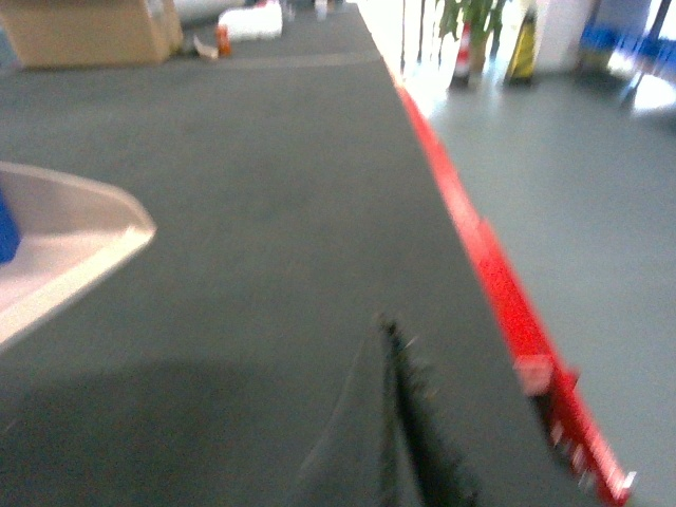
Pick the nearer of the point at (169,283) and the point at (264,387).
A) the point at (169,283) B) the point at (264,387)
B

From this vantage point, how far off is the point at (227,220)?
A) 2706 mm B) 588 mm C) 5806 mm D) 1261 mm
B

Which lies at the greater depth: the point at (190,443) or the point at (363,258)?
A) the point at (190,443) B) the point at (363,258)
B

